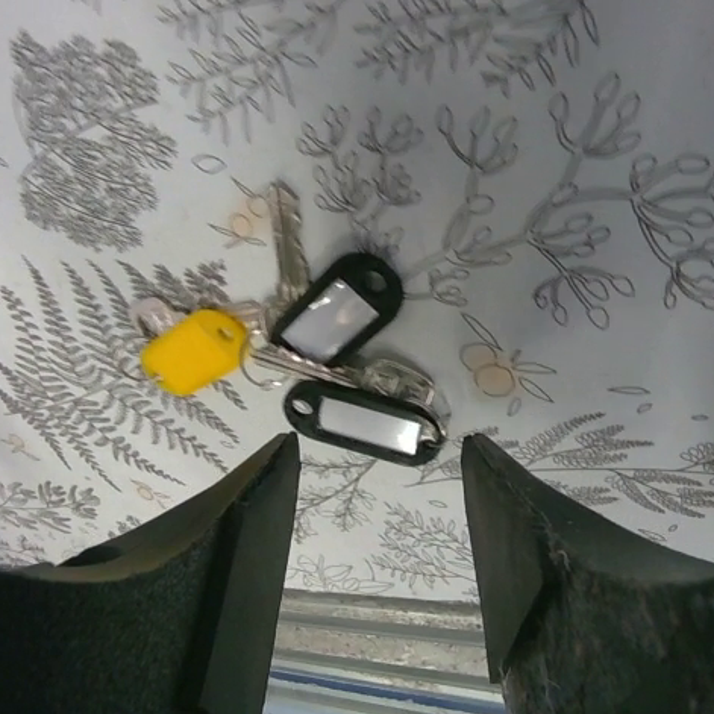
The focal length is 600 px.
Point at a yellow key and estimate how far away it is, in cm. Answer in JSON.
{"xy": [199, 349], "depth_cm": 18.6}
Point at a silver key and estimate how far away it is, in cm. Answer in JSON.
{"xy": [285, 244], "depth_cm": 15.8}
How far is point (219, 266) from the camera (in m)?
0.17
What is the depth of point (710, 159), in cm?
11.2
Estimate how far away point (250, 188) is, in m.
0.15
